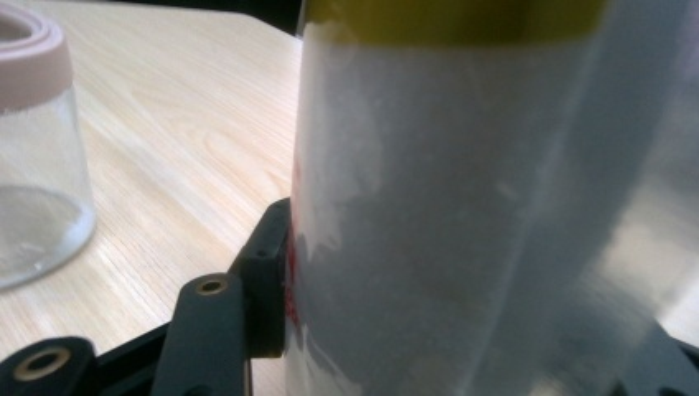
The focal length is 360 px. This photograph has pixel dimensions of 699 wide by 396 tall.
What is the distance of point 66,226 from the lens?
0.155 meters

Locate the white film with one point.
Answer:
(429, 205)

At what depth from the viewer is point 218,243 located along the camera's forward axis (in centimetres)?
19.7

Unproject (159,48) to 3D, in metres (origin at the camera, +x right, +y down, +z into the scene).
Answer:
(-0.216, -0.169, 0.404)

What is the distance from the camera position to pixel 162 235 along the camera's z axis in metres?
0.192

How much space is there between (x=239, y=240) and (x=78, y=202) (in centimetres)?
7.7

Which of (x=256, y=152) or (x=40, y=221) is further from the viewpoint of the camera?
(x=256, y=152)

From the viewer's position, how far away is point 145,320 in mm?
152

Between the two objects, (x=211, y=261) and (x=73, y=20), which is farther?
(x=73, y=20)

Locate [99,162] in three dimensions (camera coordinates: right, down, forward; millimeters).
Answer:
(-158, -22, 225)

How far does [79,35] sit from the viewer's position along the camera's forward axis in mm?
374

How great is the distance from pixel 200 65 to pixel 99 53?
9.4 centimetres

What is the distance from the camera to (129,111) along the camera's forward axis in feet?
0.929

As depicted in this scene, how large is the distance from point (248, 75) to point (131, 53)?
119 millimetres

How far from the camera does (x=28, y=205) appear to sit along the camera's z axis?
0.442ft

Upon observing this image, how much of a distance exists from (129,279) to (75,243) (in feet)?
0.095

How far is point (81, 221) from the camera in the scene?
0.165 m

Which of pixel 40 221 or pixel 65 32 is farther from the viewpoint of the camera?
pixel 65 32
